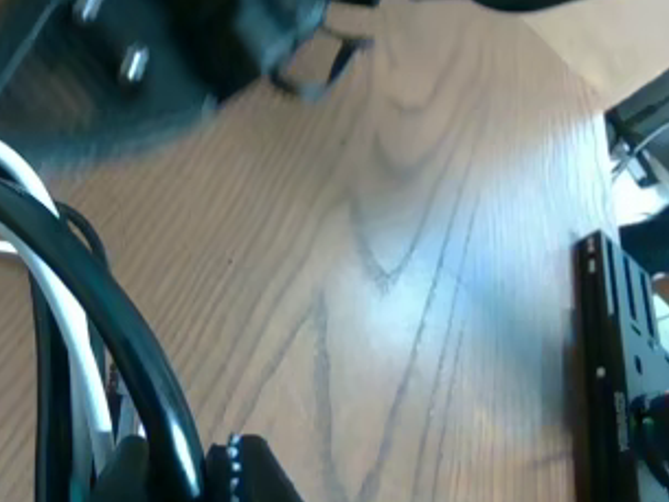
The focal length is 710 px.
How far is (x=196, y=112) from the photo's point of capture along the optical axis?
19.5cm

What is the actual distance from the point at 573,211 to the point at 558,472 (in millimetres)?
299

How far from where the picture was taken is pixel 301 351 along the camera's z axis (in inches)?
13.15

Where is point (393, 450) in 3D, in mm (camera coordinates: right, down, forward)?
(25, 92, 345)

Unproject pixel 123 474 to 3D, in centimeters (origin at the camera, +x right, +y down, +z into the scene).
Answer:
(-2.4, 2.5, 7.8)

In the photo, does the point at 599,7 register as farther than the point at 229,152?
Yes

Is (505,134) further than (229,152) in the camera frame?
Yes

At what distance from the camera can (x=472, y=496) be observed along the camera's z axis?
1.210ft

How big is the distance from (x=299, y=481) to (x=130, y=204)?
135mm

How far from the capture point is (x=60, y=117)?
18.2 cm

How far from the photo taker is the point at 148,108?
0.19 m

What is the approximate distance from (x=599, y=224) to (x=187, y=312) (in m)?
0.50

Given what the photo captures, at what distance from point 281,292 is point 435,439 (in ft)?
0.35

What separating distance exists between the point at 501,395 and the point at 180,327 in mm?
218

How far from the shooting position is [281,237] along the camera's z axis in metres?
0.36

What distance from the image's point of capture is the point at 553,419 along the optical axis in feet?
1.51

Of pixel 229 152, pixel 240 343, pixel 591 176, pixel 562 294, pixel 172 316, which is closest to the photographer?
pixel 172 316

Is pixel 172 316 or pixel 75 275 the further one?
pixel 172 316

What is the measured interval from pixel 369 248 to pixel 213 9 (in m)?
0.25

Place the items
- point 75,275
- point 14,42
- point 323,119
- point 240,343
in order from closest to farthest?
point 75,275 → point 14,42 → point 240,343 → point 323,119

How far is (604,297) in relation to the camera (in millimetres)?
564

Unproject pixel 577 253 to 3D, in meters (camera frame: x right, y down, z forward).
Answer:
(0.192, 0.001, 0.626)

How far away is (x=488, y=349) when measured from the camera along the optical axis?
1.477ft
